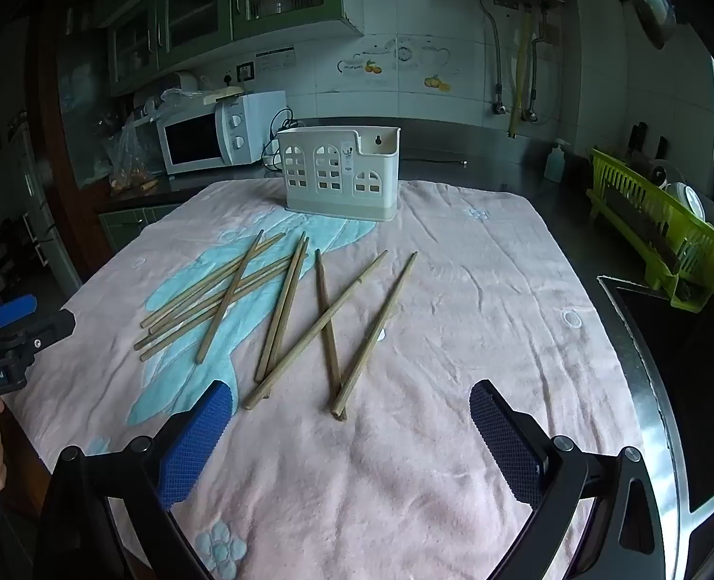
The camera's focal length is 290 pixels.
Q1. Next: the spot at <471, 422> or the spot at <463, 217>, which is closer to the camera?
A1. spot at <471, 422>

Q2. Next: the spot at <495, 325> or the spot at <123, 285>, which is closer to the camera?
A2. spot at <495, 325>

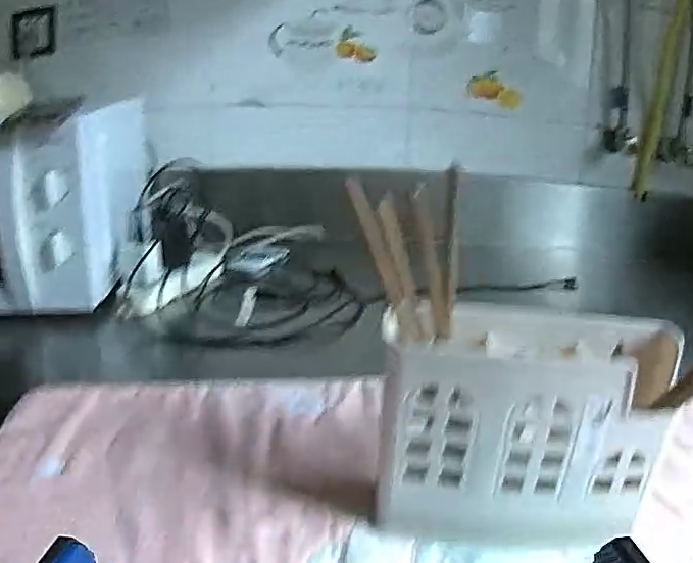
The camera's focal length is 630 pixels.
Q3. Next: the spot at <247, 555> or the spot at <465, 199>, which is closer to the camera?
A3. spot at <247, 555>

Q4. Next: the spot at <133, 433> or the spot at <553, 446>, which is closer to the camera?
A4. spot at <553, 446>

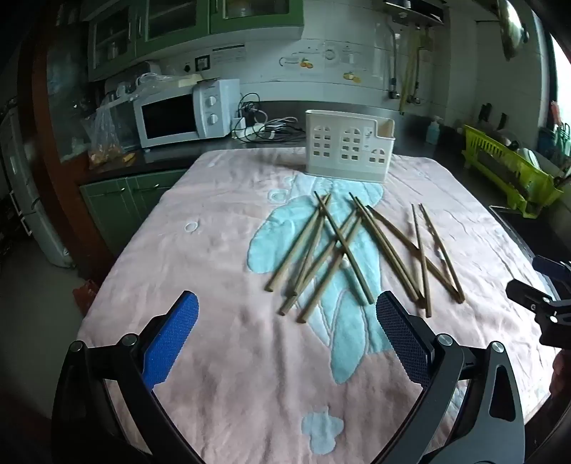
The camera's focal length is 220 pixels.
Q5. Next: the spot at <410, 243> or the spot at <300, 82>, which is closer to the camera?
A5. spot at <410, 243>

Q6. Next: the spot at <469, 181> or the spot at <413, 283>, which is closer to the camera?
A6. spot at <413, 283>

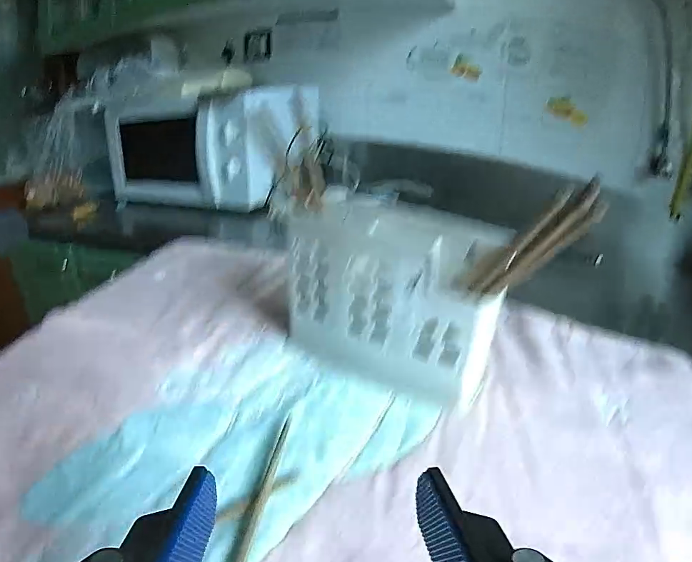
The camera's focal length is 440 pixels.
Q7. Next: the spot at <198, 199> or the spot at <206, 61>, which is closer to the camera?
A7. spot at <198, 199>

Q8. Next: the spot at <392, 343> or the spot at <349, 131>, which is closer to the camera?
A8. spot at <392, 343>

